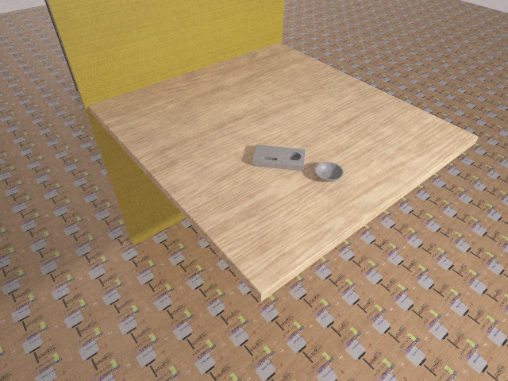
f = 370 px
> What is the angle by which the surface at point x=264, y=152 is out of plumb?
89 degrees
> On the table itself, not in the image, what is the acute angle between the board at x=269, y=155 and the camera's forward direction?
82 degrees
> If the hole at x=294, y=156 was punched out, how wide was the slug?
3.8 centimeters
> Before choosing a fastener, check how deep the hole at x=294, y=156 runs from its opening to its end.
1.8 centimeters
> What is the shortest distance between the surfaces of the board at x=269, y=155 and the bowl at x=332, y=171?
3.1 centimeters
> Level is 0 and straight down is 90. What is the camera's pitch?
44 degrees
